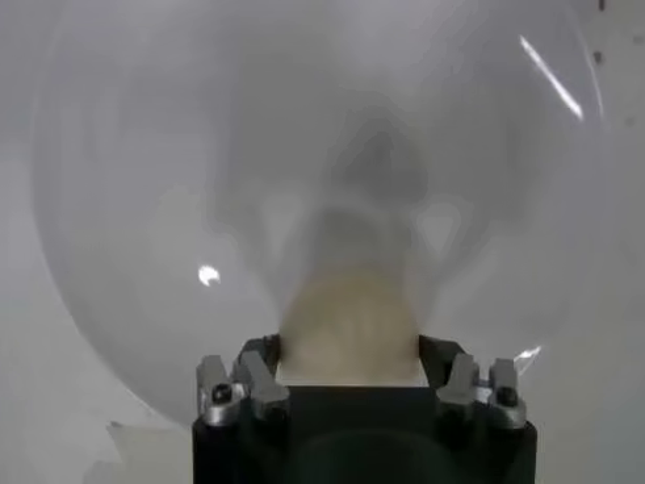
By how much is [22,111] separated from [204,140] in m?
0.098

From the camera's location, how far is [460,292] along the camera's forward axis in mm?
265

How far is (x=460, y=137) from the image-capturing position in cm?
25.5

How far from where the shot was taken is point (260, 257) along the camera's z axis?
255mm

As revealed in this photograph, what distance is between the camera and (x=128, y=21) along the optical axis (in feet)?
0.754

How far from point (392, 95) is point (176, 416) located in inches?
8.99

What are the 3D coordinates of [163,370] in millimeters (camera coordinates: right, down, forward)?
(-94, 76, 259)

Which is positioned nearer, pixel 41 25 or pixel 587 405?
pixel 41 25

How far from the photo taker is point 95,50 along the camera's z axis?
229 millimetres

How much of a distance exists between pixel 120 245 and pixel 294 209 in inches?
3.98

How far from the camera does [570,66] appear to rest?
251 mm

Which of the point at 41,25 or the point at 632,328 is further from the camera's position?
the point at 632,328

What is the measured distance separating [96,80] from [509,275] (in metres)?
0.260

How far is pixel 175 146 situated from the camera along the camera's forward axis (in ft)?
0.800

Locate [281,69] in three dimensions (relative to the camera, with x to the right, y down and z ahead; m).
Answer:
(-0.023, -0.096, 0.243)

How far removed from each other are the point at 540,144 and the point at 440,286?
0.103 metres

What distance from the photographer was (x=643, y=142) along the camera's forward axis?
0.871 feet

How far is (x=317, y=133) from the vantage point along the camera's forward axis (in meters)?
0.249

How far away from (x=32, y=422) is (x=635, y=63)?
42.1 centimetres

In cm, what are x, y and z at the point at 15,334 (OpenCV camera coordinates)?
(-17.7, 5.3, 25.2)
